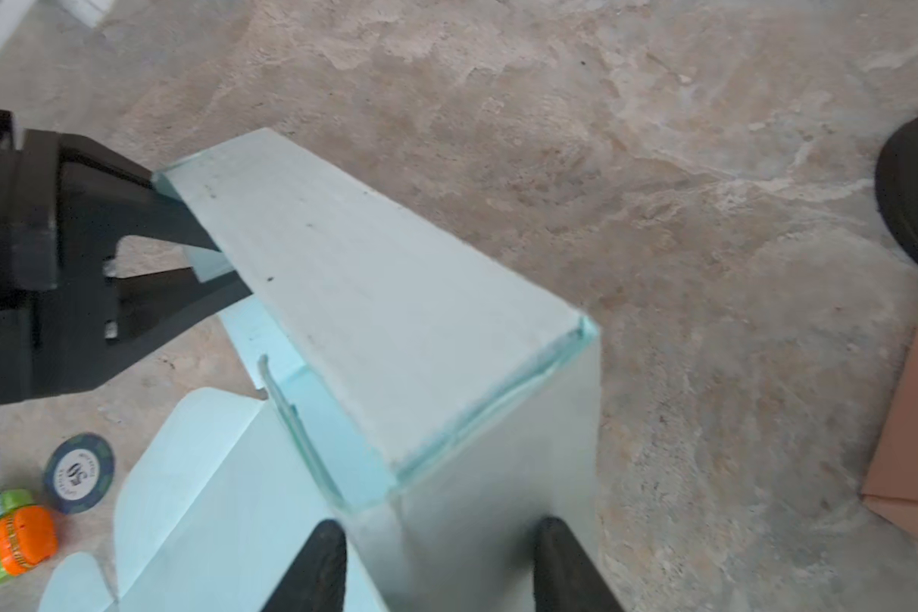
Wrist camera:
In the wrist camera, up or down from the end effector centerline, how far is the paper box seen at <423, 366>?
up 0.038 m
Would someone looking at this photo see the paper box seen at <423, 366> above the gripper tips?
yes
